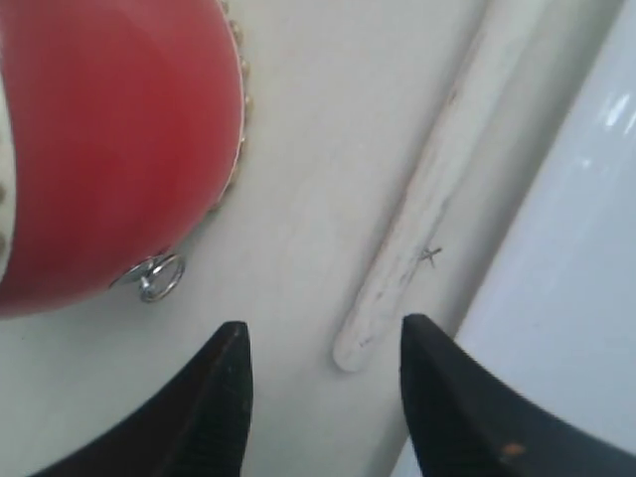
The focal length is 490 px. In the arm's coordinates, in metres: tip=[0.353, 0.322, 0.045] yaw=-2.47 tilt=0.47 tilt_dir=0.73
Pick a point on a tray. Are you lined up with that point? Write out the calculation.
Tray: pixel (581, 299)
Spot straight below the gripper: (395, 265)
Error right in the image ≈ 0.057 m
Error up in the image ≈ 0.002 m
Image right, in the arm's axes = (cos(yaw), sin(yaw)) = (cos(-2.47), sin(-2.47)) = (-0.783, -0.622)
Image up, in the arm's axes = (-sin(yaw), cos(yaw)) = (0.622, -0.783)
Move = error right · image right + error up · image up = 0.057 · (-0.783, -0.622) + 0.002 · (0.622, -0.783) = (-0.043, -0.037) m
New position = tip + move = (0.353, 0.322) + (-0.043, -0.037) = (0.310, 0.285) m
Distance to move = √((-0.043)² + (-0.037)²) = 0.057 m
Lined up (within 0.02 m)? 0.057 ≥ 0.02, so no
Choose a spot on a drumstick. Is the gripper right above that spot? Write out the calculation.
Drumstick: pixel (417, 220)
Spot straight below the gripper: (395, 265)
Error right in the image ≈ 0.006 m
Error up in the image ≈ 0.017 m
Image right, in the arm's axes = (cos(yaw), sin(yaw)) = (cos(-2.47), sin(-2.47)) = (-0.783, -0.622)
Image up, in the arm's axes = (-sin(yaw), cos(yaw)) = (0.622, -0.783)
Move = error right · image right + error up · image up = 0.006 · (-0.783, -0.622) + 0.017 · (0.622, -0.783) = (0.006, -0.017) m
New position = tip + move = (0.353, 0.322) + (0.006, -0.017) = (0.359, 0.305) m
Distance to move = √(0.006² + (-0.017)²) = 0.018 m
Lined up (within 0.02 m)? 0.018 < 0.02, so yes
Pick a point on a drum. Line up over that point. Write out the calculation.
Drum: pixel (100, 149)
Spot straight below the gripper: (395, 265)
Error right in the image ≈ -0.050 m
Error up in the image ≈ 0.048 m
Image right, in the arm's axes = (cos(yaw), sin(yaw)) = (cos(-2.47), sin(-2.47)) = (-0.783, -0.622)
Image up, in the arm's axes = (-sin(yaw), cos(yaw)) = (0.622, -0.783)
Move = error right · image right + error up · image up = -0.050 · (-0.783, -0.622) + 0.048 · (0.622, -0.783) = (0.069, -0.006) m
New position = tip + move = (0.353, 0.322) + (0.069, -0.006) = (0.422, 0.316) m
Distance to move = √(0.069² + (-0.006)²) = 0.069 m
Already lined up (within 0.02 m)? 0.069 ≥ 0.02, so no
